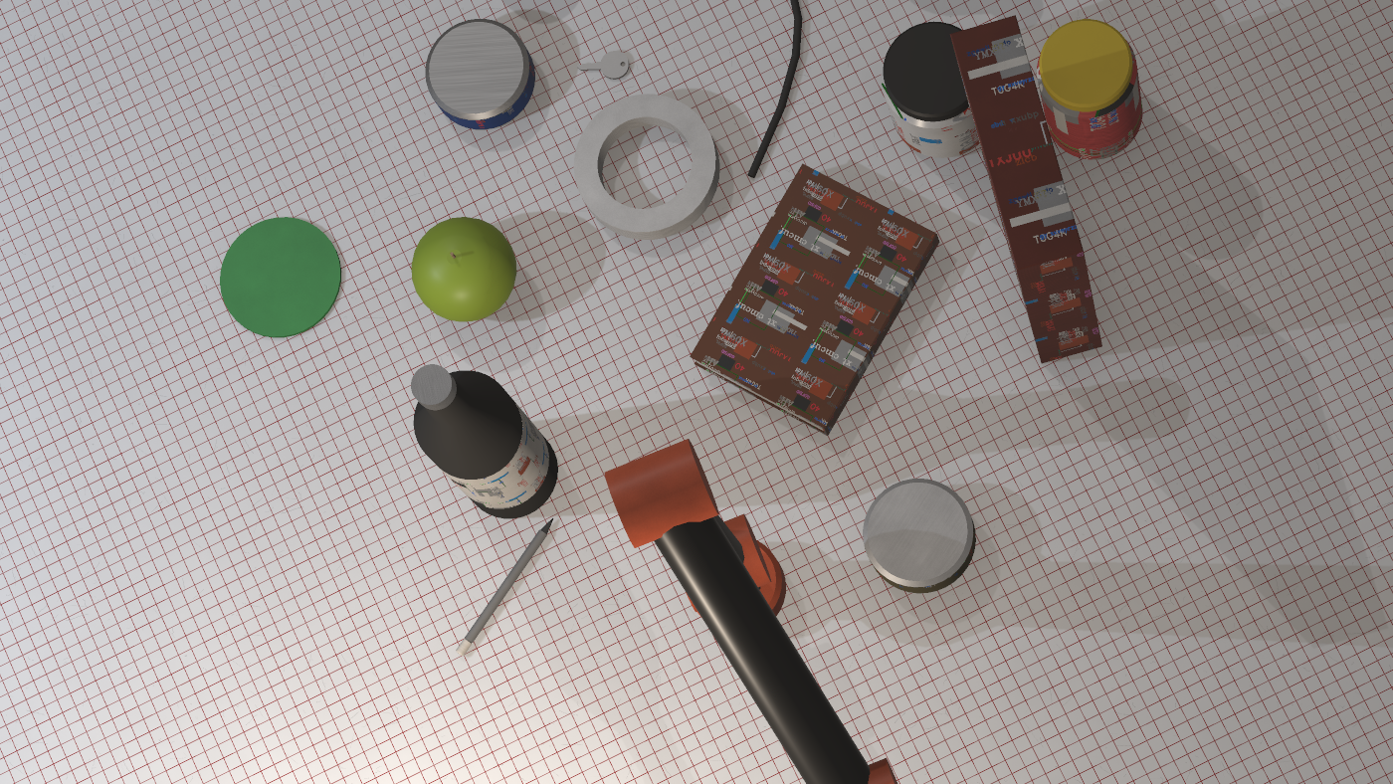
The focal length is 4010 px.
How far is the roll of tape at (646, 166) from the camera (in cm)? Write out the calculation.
Real size ≈ 11.9 cm
Edges: (615, 103), (679, 231)
Size in pixels = sqrt((679 - 615)^2 + (231 - 103)^2) = 143 px
Distance = focal length * real size / size in pixels = 4010 * 11.9 / 143 = 333.7 cm
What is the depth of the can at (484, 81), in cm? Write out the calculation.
Real size ≈ 9.0 cm
Edges: (449, 28), (511, 120)
Size in pixels = sqrt((511 - 449)^2 + (120 - 28)^2) = 111 px
Distance = focal length * real size / size in pixels = 4010 * 9.0 / 111 = 325.1 cm
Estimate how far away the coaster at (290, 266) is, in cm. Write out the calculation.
Real size ≈ 9.8 cm
Edges: (237, 320), (323, 234)
Size in pixels = sqrt((323 - 237)^2 + (320 - 234)^2) = 122 px
Distance = focal length * real size / size in pixels = 4010 * 9.8 / 122 = 322.1 cm
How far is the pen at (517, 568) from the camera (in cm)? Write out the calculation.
Real size ≈ 12.7 cm
Edges: (459, 653), (552, 518)
Size in pixels = sqrt((552 - 459)^2 + (653 - 518)^2) = 164 px
Distance = focal length * real size / size in pixels = 4010 * 12.7 / 164 = 310.5 cm
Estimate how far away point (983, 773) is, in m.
3.054
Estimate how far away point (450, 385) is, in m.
2.870
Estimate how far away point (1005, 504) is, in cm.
309.9
